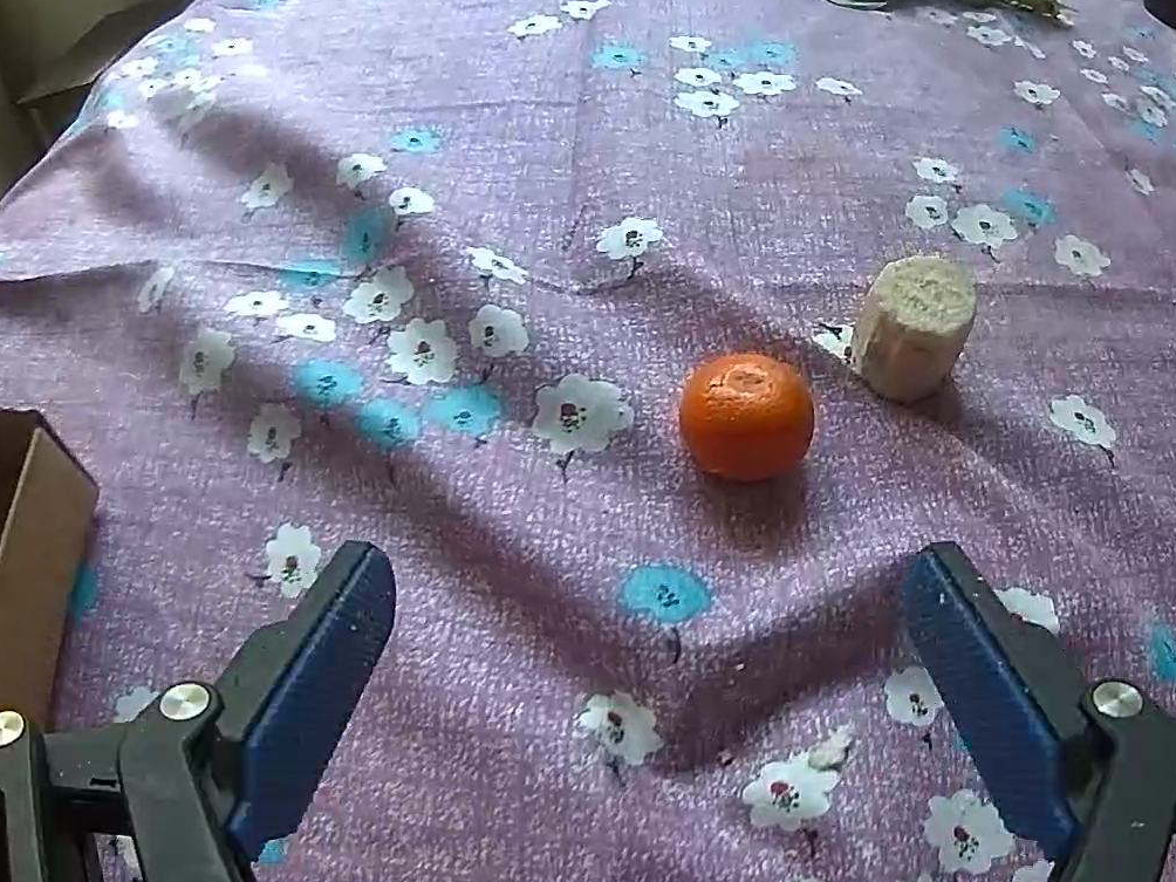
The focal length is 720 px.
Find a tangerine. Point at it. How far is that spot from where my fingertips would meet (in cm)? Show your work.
Where the fingertips would meet: at (651, 539), depth ~ 13.1 cm
Tangerine: at (745, 414), depth ~ 17.6 cm
Forward = object depth - fingertip depth = 17.6 - 13.1 = 4.5 cm
Right of the fingertips ~ 2.3 cm
Down from the fingertips ~ -1.9 cm
Total distance = sqrt(forward**2 + right**2 + down**2) = sqrt(4.5**2 + 2.3**2 + (-1.9)**2) = 5.4 cm
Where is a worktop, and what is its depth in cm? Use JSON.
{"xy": [538, 123], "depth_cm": 29.8}
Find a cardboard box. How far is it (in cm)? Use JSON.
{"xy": [52, 499], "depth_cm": 14.9}
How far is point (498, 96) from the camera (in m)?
0.313
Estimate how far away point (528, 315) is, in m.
0.216
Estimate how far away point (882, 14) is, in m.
0.378
